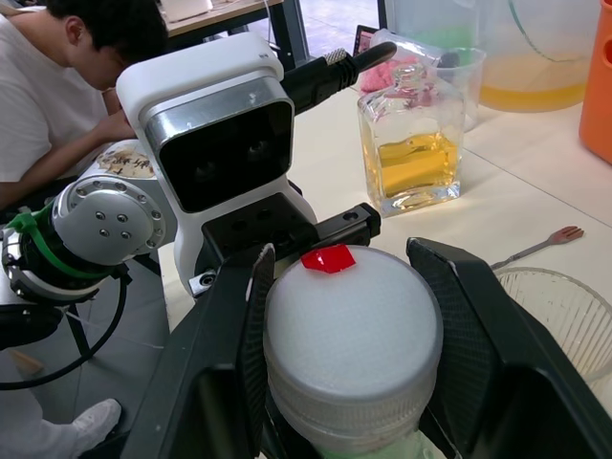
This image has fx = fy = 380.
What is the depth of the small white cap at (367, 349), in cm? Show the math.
Actual size ~ 3.4 cm
Endpoints: (265, 349), (440, 349)
Size in pixels = 440 - 265 = 175 px
Depth = focal length * actual size / size in pixels = 380 * 3.4 / 175 = 7.4 cm
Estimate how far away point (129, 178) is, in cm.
20.7
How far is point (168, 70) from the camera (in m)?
0.105
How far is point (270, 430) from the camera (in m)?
0.096
